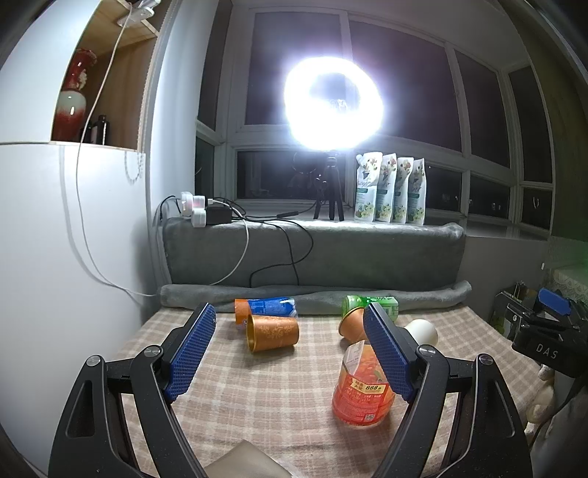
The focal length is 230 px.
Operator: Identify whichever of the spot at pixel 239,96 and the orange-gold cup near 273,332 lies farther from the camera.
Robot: spot at pixel 239,96
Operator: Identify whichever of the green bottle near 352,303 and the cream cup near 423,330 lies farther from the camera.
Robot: green bottle
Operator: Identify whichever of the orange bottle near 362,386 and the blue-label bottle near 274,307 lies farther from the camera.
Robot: blue-label bottle
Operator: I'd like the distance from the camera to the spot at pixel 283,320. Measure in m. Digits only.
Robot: 0.389
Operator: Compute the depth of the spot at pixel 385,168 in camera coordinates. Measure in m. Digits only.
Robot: 0.684
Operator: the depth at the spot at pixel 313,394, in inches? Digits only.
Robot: 11.1
